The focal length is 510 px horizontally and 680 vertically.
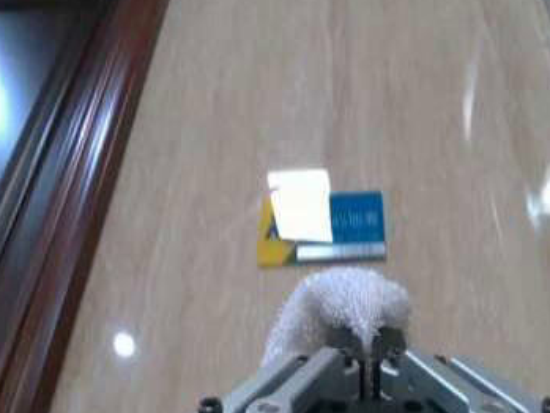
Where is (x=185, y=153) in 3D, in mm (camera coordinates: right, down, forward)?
(-96, -45, 583)

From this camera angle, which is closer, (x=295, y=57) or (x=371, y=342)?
(x=371, y=342)

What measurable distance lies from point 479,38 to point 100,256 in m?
0.472

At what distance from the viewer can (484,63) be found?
58.3 centimetres

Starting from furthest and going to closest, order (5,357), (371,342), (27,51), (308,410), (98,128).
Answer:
(27,51), (98,128), (5,357), (371,342), (308,410)

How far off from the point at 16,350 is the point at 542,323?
1.449 ft

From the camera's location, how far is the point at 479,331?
0.417 meters

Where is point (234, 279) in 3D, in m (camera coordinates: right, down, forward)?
(-0.035, 0.050, 0.486)

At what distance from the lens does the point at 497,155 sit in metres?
0.510

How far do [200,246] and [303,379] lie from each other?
36.3 cm

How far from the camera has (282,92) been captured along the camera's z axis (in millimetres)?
610

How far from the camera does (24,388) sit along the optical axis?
1.435 feet

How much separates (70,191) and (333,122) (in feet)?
0.915

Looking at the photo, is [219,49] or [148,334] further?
[219,49]

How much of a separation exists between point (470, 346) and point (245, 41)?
0.408m

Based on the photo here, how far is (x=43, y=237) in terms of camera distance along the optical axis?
0.520 m

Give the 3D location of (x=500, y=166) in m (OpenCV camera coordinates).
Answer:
(0.232, -0.031, 0.502)

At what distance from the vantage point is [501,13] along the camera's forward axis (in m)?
0.626

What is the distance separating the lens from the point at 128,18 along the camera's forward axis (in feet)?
2.262

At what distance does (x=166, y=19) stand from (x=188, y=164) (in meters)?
0.214

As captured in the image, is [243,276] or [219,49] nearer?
[243,276]

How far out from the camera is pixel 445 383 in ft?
0.488

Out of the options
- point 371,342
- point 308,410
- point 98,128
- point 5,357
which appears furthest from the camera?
point 98,128
